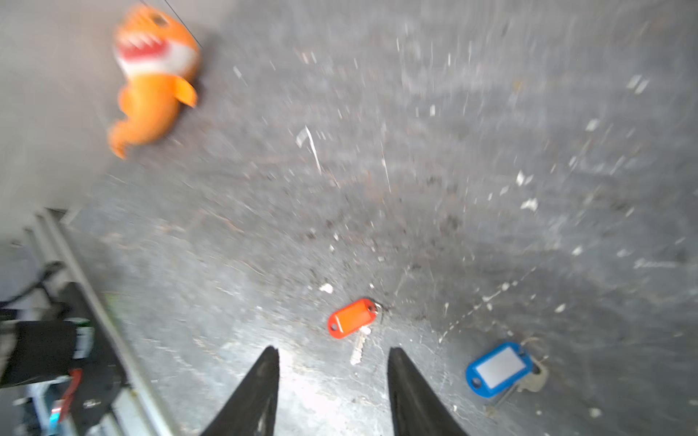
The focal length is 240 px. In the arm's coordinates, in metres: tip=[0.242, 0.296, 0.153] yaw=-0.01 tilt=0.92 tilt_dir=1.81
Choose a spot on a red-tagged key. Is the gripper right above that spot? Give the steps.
Red-tagged key: pixel (350, 318)
Where the gripper would land: (379, 342)
Offset right in the image ~ -0.024 m
Offset up in the image ~ 0.020 m
Image right, in the arm's axes = (cos(yaw), sin(yaw)) = (cos(-0.01), sin(-0.01)) = (1.000, -0.010)
Image up, in the arm's axes = (-sin(yaw), cos(yaw)) = (0.010, 1.000)
Move = offset right * image right + offset up * image up = -0.024 * (1.000, -0.010) + 0.020 * (0.010, 1.000) = (-0.024, 0.020) m
Target = tip + move = (0.242, 0.296) + (-0.024, 0.020) = (0.218, 0.316) m
Length of the move = sqrt((-0.024)**2 + 0.020**2) = 0.031 m
Lined up (within 0.02 m)? 0.031 >= 0.02, so no
